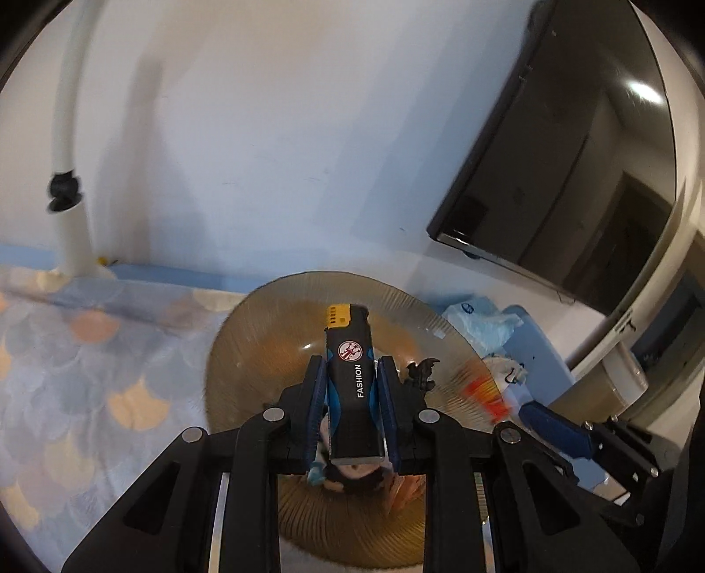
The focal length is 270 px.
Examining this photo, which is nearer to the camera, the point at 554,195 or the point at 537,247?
the point at 554,195

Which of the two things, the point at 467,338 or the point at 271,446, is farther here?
the point at 467,338

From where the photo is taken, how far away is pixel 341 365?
0.12 meters

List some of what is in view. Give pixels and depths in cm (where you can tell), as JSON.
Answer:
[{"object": "dark glossy screen", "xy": [572, 176]}, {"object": "bowl", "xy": [246, 352], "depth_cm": 19.3}, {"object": "black lighter", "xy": [352, 396], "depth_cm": 11.0}, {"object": "white lamp pole", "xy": [71, 176]}]

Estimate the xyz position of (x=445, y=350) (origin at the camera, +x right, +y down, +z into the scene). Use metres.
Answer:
(0.109, 0.063, 0.290)

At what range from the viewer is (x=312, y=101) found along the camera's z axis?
0.21m

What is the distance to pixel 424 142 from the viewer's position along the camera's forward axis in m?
0.26

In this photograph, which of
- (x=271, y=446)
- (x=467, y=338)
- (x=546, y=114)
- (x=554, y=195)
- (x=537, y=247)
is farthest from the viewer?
(x=467, y=338)

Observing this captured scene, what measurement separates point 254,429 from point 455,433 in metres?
0.06

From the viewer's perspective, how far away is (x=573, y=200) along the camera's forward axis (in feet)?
0.75

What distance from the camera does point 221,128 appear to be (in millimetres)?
200

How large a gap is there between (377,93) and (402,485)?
337mm

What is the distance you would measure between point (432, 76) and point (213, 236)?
298 millimetres

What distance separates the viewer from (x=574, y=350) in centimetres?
107.2

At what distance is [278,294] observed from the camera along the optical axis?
0.730 feet

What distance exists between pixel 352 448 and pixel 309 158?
253mm

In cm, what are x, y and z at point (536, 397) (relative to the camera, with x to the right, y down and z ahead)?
(33.5, 18.4, 37.4)

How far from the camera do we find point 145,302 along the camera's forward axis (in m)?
0.20
